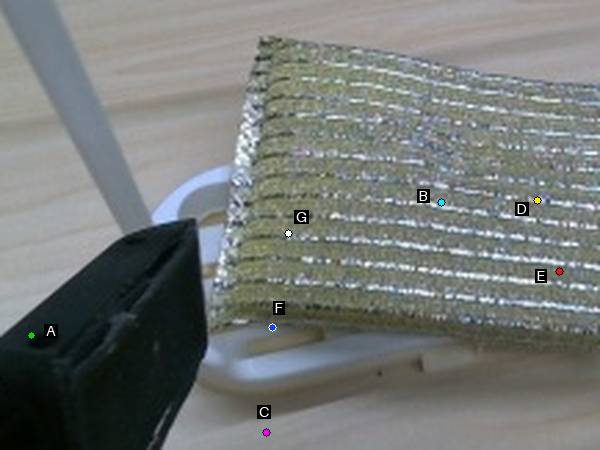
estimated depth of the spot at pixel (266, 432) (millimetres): 174
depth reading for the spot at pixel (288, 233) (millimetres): 164
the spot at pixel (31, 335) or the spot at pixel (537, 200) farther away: spot at pixel (537, 200)
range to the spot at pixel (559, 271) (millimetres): 157
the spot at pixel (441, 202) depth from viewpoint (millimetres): 165
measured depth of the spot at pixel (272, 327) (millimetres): 167
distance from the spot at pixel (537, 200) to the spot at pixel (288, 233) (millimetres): 72
